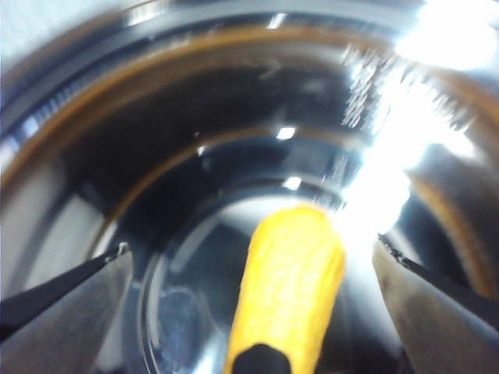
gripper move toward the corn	1.2 centimeters right, 0.6 centimeters down and 1.0 centimeters back
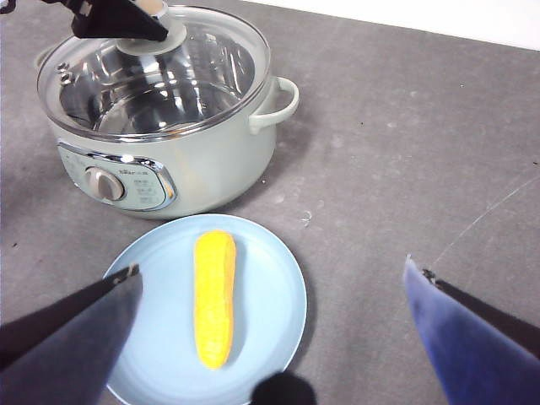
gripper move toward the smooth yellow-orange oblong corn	5.5 centimeters left, 13.1 centimeters down and 16.9 centimeters forward
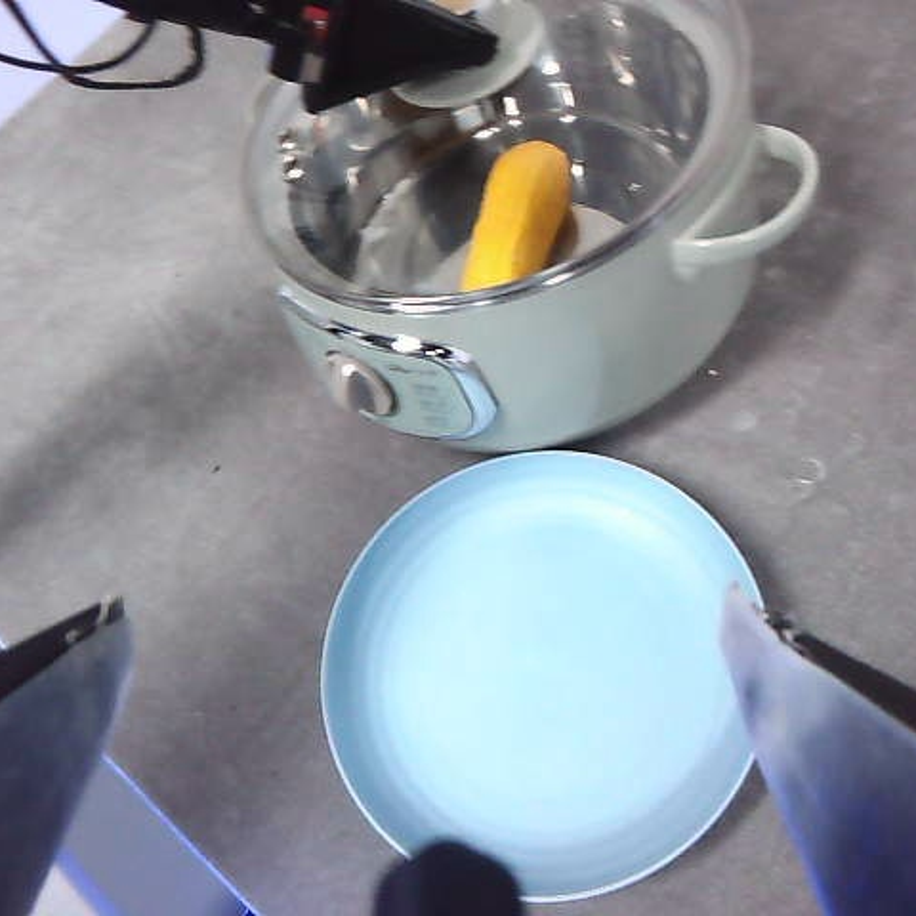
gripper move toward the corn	4.2 centimeters right, 2.9 centimeters up and 32.4 centimeters forward
